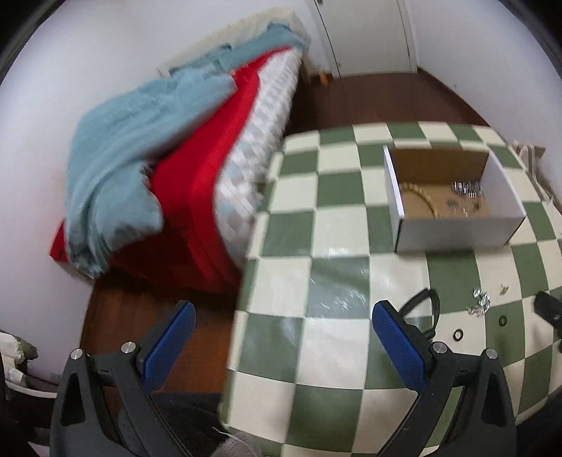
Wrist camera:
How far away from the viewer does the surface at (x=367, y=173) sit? 12.4 inches
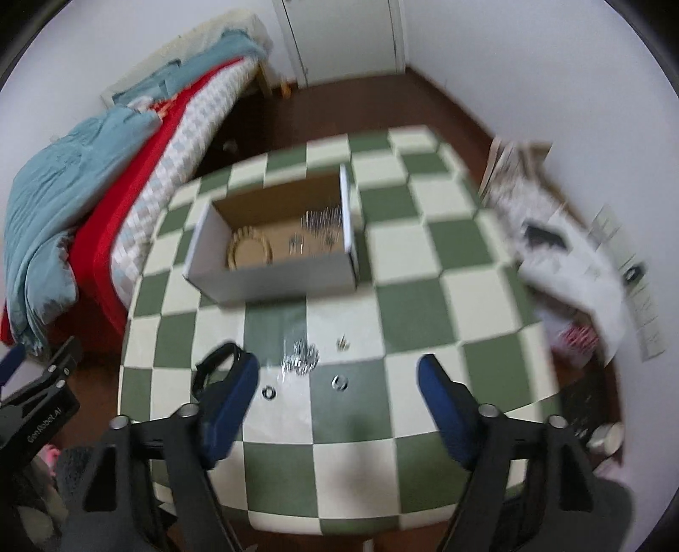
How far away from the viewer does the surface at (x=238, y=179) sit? 16.3 inches
